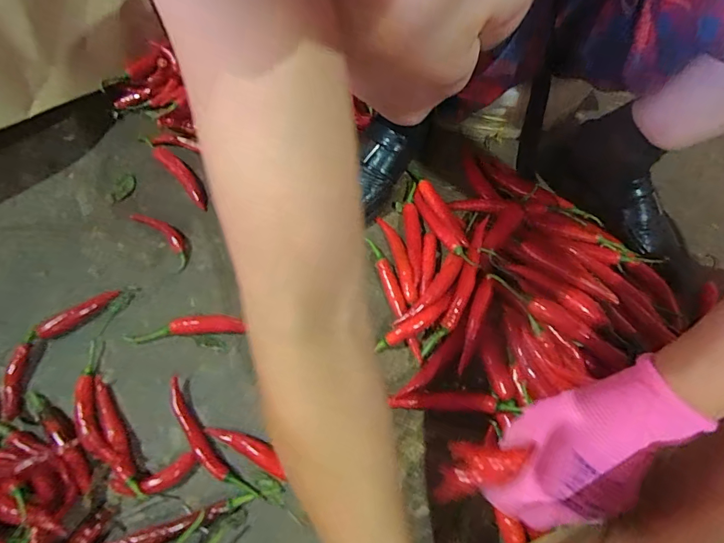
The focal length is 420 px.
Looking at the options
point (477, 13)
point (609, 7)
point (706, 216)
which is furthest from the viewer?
point (706, 216)

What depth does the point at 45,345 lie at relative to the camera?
483mm

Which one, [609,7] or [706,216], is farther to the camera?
[706,216]

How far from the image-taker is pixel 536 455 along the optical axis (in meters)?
0.304

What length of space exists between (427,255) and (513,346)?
14.6 centimetres

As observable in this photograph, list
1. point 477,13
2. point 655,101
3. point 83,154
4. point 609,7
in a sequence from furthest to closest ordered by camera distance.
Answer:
point 83,154, point 655,101, point 609,7, point 477,13

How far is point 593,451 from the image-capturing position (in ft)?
0.923

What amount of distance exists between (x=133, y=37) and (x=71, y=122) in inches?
6.45

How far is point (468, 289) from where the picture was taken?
1.578 ft

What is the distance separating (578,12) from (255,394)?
496 millimetres

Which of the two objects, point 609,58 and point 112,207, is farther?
point 112,207

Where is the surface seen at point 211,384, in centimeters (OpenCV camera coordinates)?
(-16.5, 12.5, 46.9)

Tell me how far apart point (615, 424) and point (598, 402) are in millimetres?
17

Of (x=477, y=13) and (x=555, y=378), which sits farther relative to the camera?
(x=555, y=378)

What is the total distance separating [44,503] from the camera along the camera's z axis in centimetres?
39.9

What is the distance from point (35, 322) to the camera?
0.510 m

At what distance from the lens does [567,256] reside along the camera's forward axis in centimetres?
50.5

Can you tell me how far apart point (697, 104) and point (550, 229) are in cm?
18.8

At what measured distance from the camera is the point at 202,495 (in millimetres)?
420

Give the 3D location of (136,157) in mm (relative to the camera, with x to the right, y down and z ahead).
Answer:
(-323, -163, 613)

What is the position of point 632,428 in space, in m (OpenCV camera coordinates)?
(0.182, 0.106, 0.276)

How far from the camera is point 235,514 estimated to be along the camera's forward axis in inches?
16.13

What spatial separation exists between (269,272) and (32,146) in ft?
1.942
